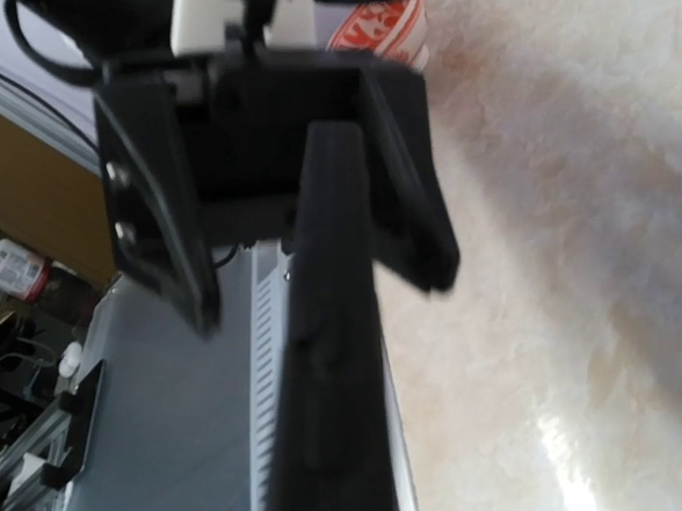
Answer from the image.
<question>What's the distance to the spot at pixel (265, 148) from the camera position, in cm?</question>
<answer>About 19.7 centimetres.</answer>
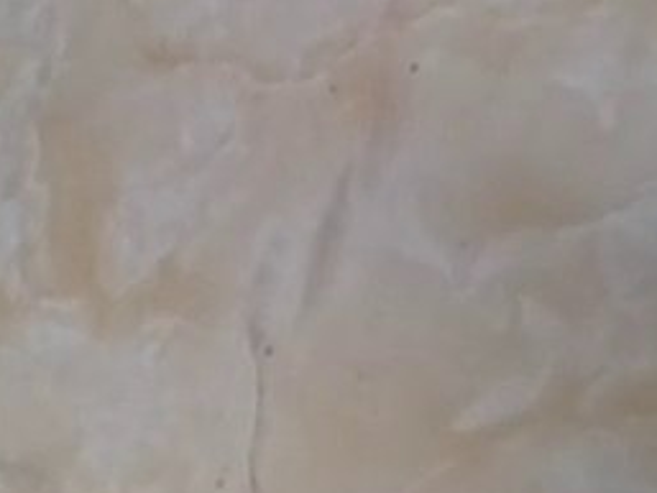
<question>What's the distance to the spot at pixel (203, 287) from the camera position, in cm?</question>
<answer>About 26.9 centimetres.</answer>
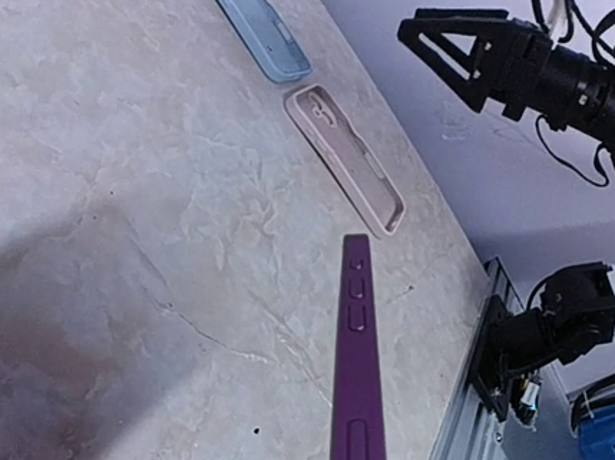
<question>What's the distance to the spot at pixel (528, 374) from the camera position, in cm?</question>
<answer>About 54.3 centimetres.</answer>
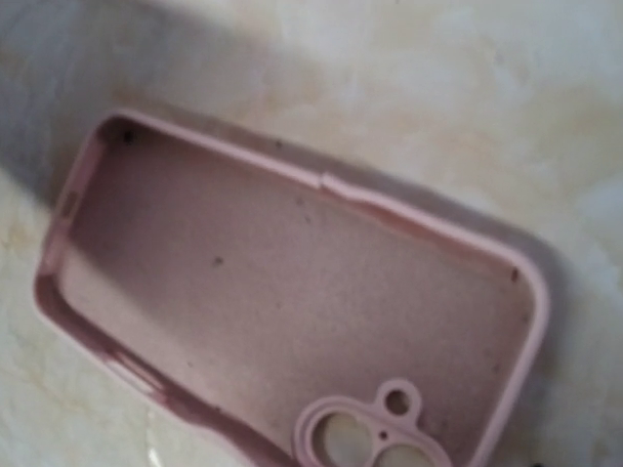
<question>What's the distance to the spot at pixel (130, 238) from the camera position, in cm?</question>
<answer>About 16.8 centimetres.</answer>
